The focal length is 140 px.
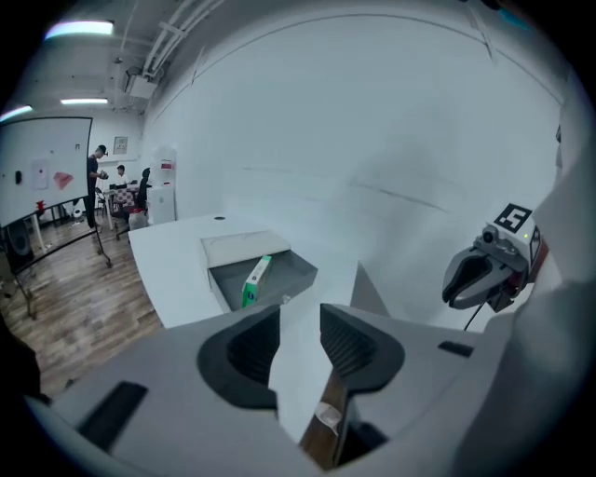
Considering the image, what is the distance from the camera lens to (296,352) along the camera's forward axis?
20.0 cm

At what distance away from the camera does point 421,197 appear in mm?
415

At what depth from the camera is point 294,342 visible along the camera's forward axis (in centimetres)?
21.8

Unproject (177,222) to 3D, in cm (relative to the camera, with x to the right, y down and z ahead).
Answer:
(-64.5, -8.4, 60.4)

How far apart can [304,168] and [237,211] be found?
50.1cm

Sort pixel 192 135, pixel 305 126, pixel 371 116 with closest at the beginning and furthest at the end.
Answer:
1. pixel 371 116
2. pixel 305 126
3. pixel 192 135

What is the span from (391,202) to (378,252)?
210mm

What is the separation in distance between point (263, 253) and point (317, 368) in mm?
275

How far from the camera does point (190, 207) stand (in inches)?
44.65

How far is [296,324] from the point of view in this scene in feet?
0.835

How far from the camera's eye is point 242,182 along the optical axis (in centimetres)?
76.6

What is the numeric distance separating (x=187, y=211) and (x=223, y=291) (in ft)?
4.452

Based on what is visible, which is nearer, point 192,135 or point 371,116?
point 371,116

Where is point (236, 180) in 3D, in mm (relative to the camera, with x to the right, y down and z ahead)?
(-389, -356, 785)

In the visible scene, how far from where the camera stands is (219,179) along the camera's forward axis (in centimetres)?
85.5

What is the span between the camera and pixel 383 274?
549mm

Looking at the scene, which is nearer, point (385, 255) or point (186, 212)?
point (385, 255)

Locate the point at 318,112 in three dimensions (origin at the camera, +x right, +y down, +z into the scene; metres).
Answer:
(0.086, -0.551, 0.490)

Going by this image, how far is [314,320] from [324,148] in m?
0.614

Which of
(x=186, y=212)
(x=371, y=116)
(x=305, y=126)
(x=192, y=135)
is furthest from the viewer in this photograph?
(x=186, y=212)

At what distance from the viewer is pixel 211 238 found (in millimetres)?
365

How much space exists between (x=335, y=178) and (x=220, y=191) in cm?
77.8

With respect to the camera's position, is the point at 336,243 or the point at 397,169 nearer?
the point at 397,169
